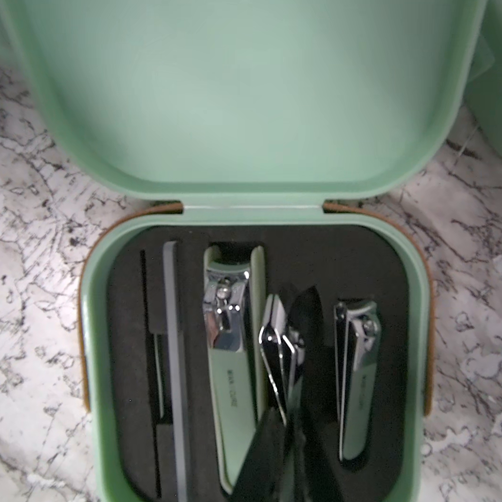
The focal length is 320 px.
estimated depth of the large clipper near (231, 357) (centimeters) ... 10.2
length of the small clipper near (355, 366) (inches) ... 2.1
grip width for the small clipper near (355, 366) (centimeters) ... 1.2
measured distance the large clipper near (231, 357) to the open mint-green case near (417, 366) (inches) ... 2.3
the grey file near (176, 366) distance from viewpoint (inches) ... 4.2
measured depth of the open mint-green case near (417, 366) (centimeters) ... 10.2
